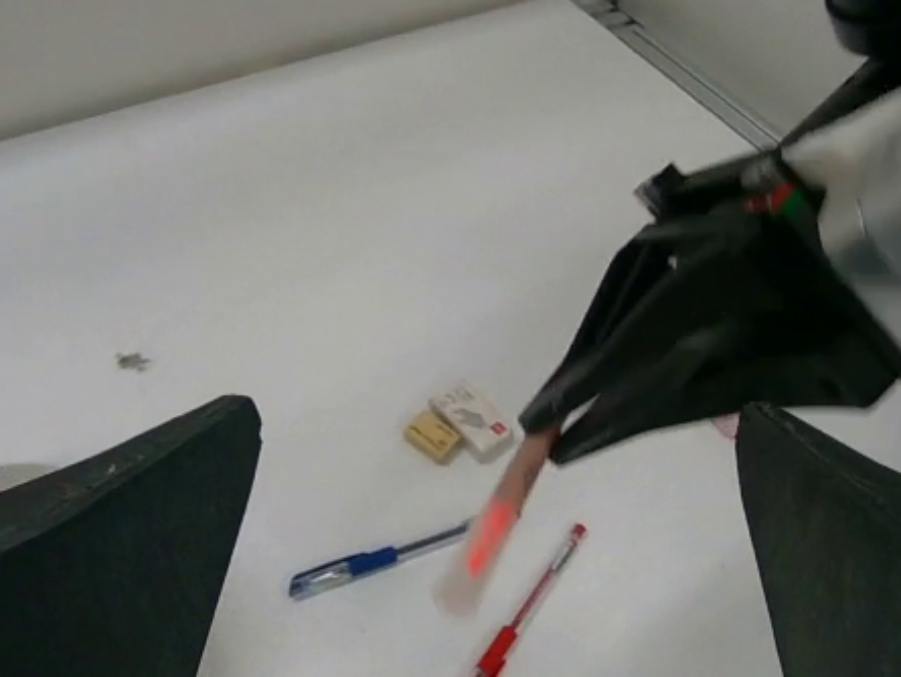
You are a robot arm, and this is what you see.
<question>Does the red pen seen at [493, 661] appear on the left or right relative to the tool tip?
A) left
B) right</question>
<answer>A) left</answer>
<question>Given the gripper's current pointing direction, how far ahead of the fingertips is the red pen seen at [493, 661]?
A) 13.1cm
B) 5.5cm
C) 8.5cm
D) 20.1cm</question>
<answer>B) 5.5cm</answer>
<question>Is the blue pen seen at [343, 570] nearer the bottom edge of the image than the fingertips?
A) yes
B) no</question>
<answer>A) yes</answer>
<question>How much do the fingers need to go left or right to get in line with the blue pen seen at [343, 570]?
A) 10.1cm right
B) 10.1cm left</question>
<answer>B) 10.1cm left</answer>
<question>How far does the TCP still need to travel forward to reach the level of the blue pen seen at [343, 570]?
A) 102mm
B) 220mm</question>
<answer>A) 102mm</answer>
